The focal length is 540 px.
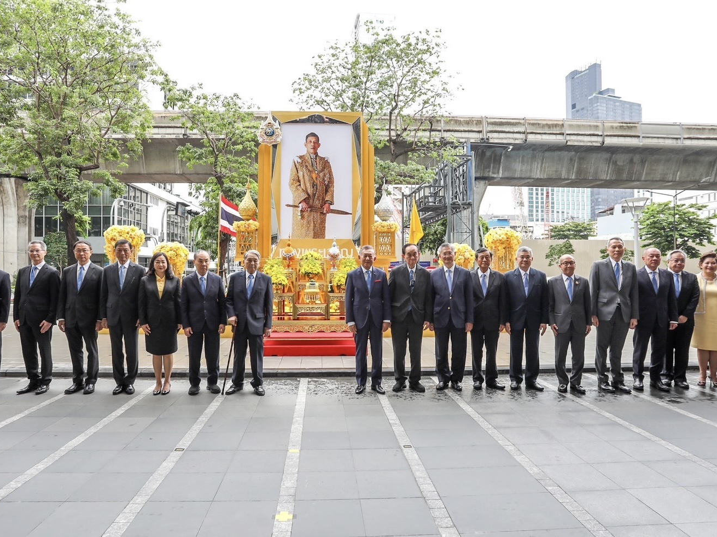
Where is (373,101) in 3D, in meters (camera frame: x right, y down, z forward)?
(0.51, -5.60, 18.01)

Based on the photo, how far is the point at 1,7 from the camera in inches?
554

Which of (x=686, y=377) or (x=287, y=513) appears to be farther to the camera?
(x=686, y=377)

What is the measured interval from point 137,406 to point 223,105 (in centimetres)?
1454

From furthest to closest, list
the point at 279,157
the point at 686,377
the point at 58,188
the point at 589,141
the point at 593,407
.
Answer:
1. the point at 589,141
2. the point at 58,188
3. the point at 279,157
4. the point at 686,377
5. the point at 593,407

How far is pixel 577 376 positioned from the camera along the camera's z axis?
22.5 feet

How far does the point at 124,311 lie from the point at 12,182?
2253 centimetres

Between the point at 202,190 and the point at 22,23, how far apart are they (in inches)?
378

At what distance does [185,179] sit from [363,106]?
9.46 metres

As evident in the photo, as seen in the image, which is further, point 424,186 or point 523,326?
point 424,186

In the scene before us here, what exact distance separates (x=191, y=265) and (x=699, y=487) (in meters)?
48.8

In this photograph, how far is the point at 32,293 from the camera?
696 centimetres

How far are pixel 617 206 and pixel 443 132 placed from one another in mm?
61086

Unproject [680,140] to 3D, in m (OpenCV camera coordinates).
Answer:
(13.21, -5.28, 21.98)

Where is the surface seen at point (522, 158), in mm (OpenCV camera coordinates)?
(6986, -4721, 22942)

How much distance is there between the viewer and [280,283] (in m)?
10.7

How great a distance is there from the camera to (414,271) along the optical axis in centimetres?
718

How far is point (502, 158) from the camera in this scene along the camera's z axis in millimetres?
22795

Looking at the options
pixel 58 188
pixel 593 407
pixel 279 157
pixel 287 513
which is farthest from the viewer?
pixel 58 188

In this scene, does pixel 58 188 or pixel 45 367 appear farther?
pixel 58 188

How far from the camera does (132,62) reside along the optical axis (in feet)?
52.2

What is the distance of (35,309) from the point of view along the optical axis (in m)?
6.95

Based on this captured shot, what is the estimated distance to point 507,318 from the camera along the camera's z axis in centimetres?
712
